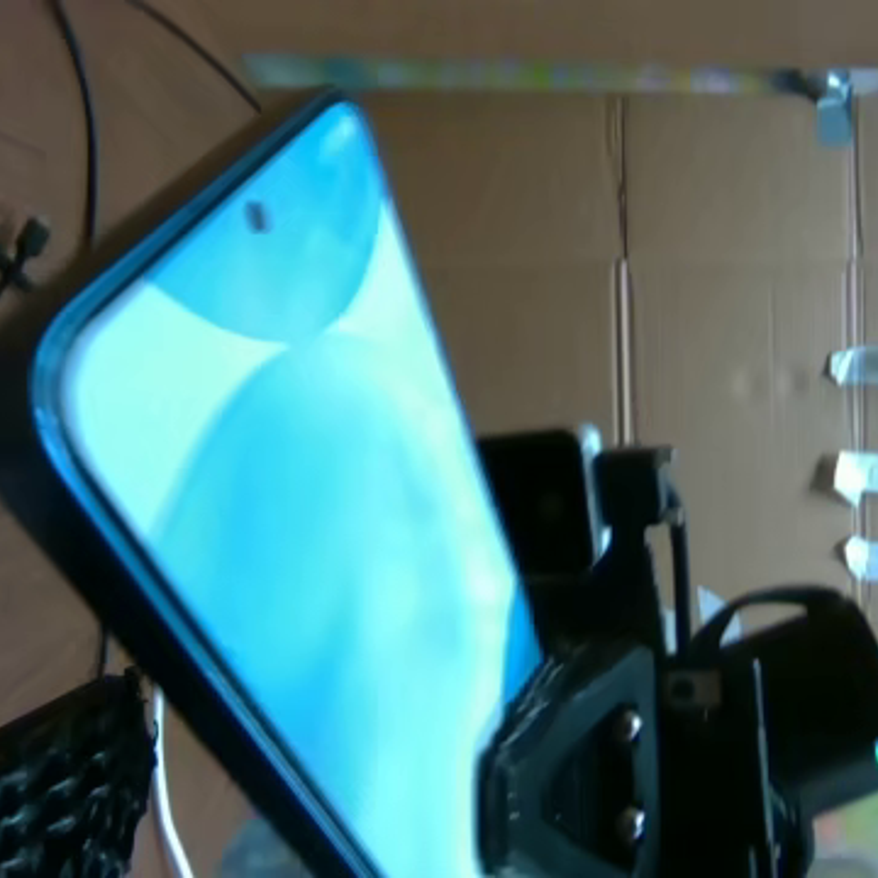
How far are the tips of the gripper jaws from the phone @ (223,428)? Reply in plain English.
The gap from the gripper tips to the phone @ (223,428) is around 2.0 inches.
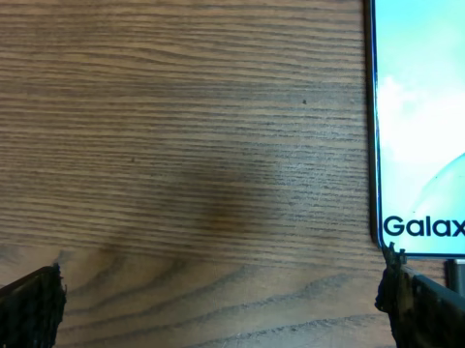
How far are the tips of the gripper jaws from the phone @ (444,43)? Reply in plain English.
The gap from the gripper tips to the phone @ (444,43) is around 5.9 inches.
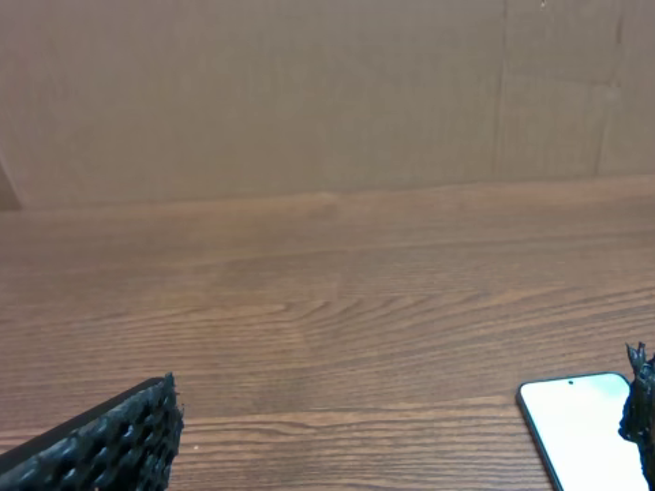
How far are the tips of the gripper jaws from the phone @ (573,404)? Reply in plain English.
The gap from the gripper tips to the phone @ (573,404) is around 9.3 inches.
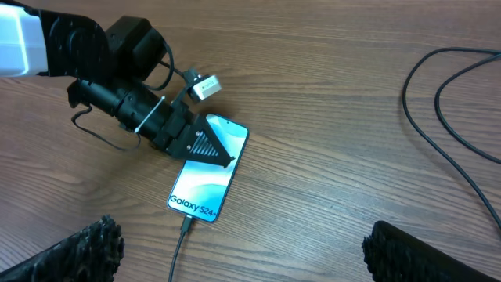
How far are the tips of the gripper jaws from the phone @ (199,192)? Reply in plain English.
The gap from the gripper tips to the phone @ (199,192) is around 11.6 inches.
